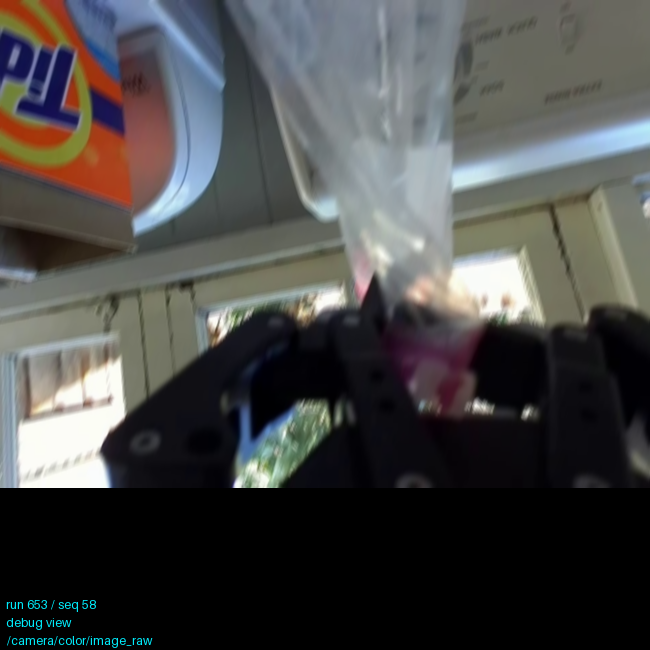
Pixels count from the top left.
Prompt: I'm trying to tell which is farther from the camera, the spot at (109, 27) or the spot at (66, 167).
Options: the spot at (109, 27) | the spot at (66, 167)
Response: the spot at (109, 27)

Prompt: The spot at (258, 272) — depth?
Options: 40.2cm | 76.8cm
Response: 76.8cm

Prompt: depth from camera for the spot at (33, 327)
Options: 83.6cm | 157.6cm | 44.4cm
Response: 83.6cm

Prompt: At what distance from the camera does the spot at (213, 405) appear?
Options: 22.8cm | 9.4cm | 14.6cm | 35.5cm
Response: 9.4cm

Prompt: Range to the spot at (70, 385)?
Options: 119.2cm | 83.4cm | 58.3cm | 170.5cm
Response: 83.4cm

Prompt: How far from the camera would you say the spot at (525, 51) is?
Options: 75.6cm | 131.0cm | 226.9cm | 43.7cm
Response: 43.7cm

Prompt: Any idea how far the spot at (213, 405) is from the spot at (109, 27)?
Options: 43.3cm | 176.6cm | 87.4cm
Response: 43.3cm

